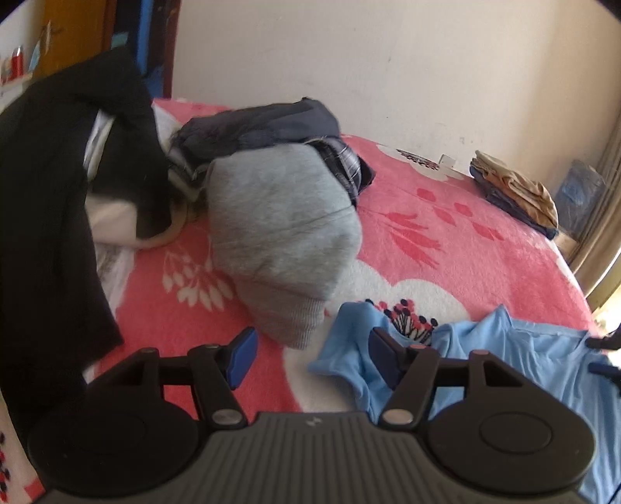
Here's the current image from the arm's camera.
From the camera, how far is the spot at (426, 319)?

about 0.299m

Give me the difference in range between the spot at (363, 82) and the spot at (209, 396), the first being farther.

about 1.150m

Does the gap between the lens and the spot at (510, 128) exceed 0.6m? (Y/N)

Y

